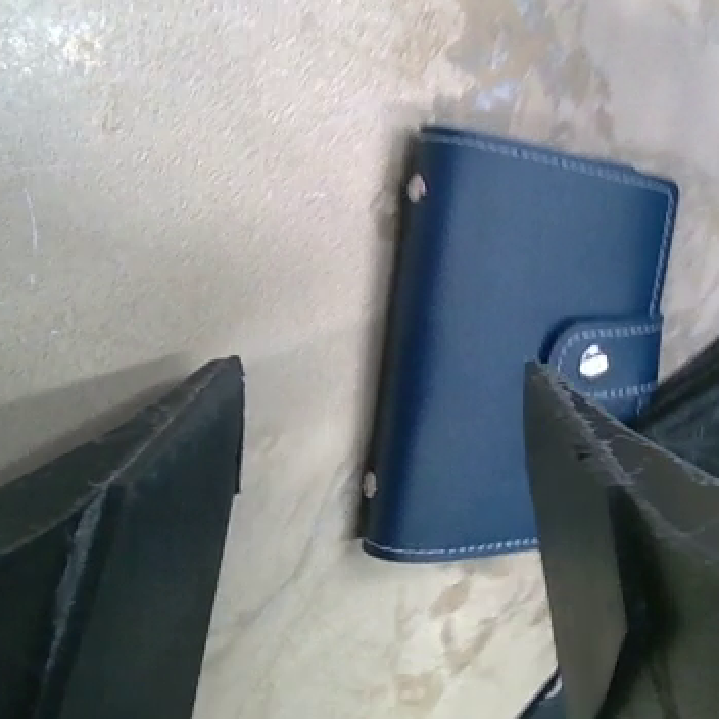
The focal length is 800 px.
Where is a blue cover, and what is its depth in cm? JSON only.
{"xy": [536, 250], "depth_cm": 19.6}
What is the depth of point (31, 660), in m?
0.066
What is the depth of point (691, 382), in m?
0.214
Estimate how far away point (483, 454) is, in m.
0.194
